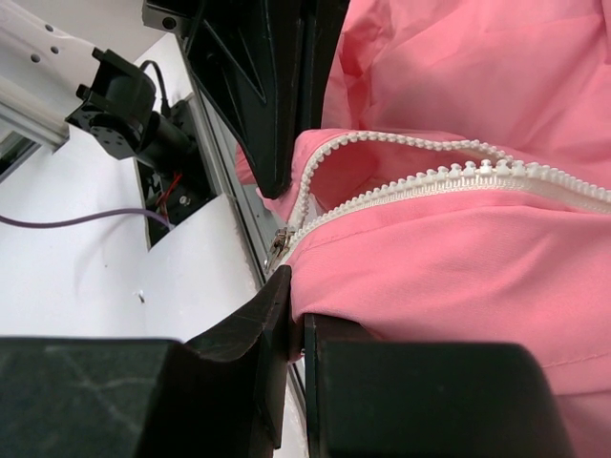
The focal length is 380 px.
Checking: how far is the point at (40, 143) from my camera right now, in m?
about 0.701 metres
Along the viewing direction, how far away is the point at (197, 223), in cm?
about 43.6 centimetres
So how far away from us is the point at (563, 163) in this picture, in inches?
about 8.7 inches
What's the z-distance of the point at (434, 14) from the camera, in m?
about 0.255 metres
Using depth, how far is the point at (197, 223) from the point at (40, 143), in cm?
about 49.0 centimetres
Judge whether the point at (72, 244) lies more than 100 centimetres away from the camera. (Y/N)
N
